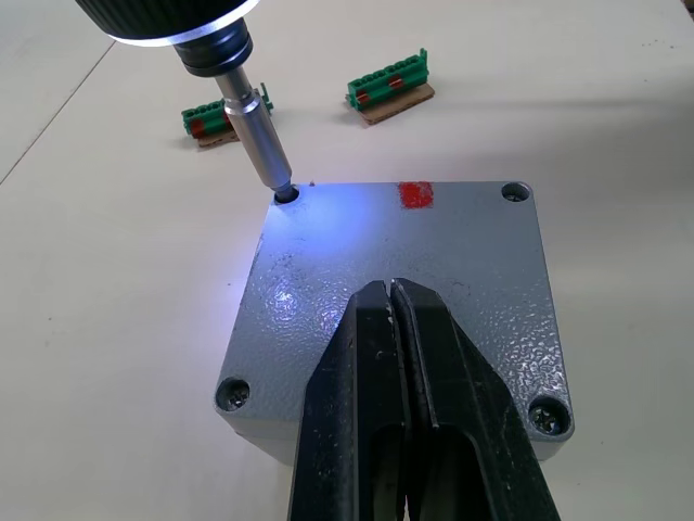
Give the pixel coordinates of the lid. (x=435, y=272)
